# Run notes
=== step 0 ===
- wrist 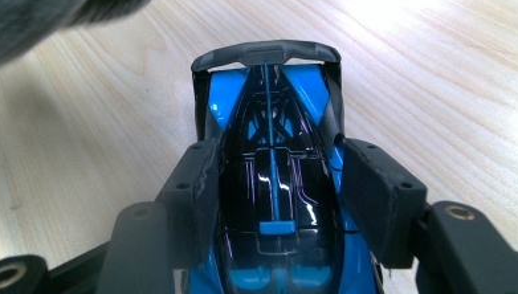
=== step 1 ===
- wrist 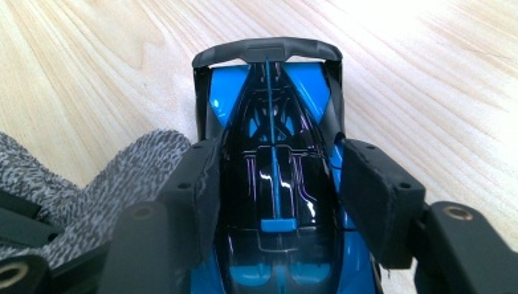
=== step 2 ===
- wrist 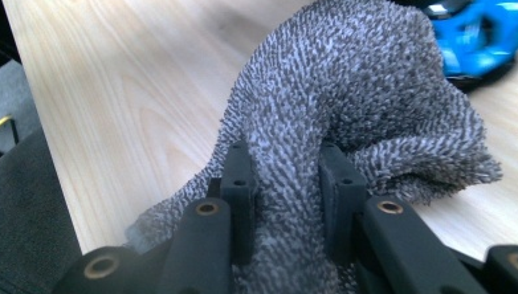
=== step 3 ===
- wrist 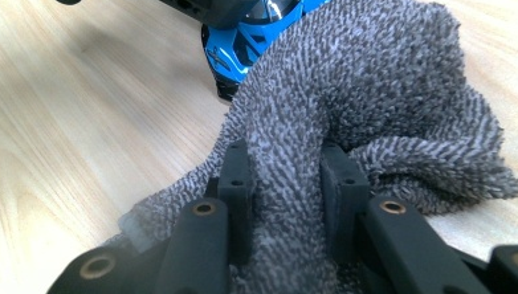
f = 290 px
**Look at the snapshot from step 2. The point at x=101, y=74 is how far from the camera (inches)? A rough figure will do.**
9 inches

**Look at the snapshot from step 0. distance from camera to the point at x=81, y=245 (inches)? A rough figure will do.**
5 inches

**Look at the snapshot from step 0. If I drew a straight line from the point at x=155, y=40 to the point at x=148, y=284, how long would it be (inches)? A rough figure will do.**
7 inches

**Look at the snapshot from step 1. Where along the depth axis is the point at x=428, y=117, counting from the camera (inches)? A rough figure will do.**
6 inches

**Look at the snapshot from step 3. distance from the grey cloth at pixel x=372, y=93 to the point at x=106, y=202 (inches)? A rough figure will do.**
5 inches

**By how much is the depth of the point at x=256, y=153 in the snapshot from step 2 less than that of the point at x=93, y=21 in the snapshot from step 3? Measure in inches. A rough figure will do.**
5 inches

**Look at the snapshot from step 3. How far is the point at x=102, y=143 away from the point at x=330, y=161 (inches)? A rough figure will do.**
5 inches

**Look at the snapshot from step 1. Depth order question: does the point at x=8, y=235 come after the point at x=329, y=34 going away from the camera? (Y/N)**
N

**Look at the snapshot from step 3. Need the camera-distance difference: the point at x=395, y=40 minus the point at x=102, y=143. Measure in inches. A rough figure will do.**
-3 inches

